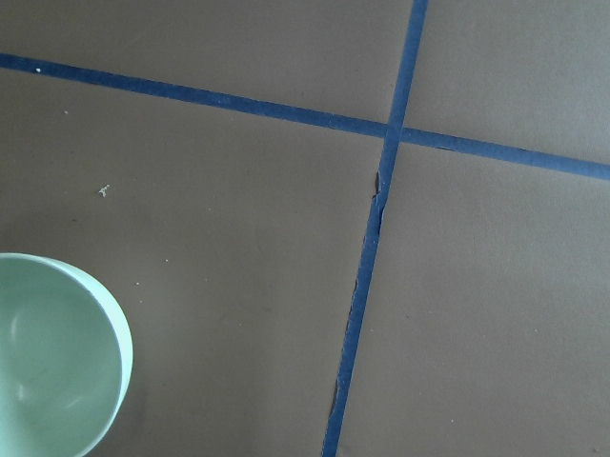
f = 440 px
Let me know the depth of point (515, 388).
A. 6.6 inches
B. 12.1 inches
B.
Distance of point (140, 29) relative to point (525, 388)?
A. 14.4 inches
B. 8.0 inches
A.
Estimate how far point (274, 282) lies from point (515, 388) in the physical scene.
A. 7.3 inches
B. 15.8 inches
A.
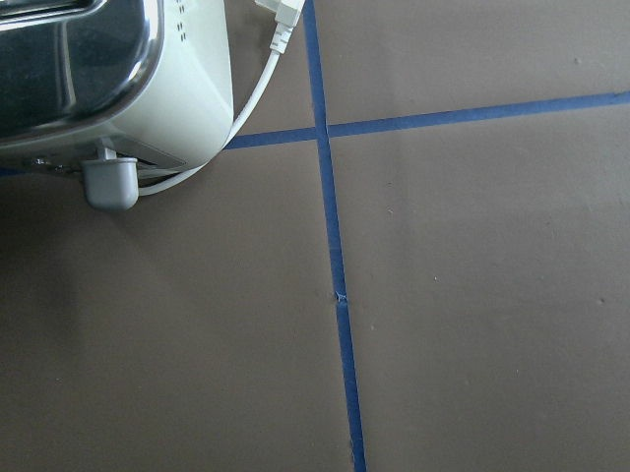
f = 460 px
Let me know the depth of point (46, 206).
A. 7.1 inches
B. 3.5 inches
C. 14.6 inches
C.
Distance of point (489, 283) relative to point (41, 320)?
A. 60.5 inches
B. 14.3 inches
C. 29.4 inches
B.
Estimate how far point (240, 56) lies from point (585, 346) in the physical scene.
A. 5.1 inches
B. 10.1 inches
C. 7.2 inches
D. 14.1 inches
D.
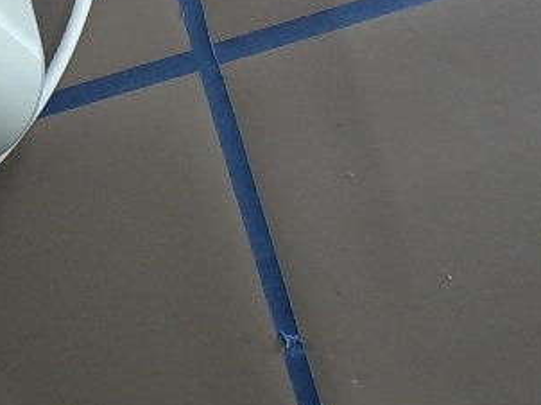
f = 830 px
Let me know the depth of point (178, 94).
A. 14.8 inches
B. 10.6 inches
A.
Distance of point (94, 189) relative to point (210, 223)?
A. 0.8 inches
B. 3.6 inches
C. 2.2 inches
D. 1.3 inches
C.
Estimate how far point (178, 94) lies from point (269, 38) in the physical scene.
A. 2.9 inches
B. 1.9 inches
B.
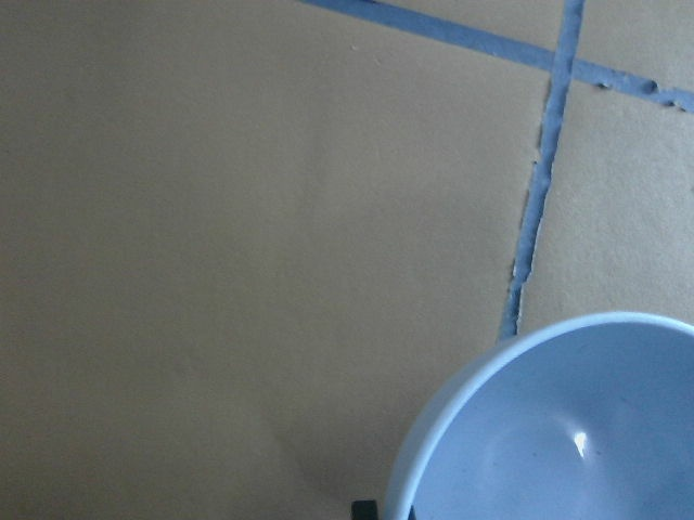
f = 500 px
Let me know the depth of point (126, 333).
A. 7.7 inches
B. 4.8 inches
A.
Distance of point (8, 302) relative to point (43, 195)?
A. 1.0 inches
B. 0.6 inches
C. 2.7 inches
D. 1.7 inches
D.
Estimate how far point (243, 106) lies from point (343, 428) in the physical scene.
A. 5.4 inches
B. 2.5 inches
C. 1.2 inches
A.
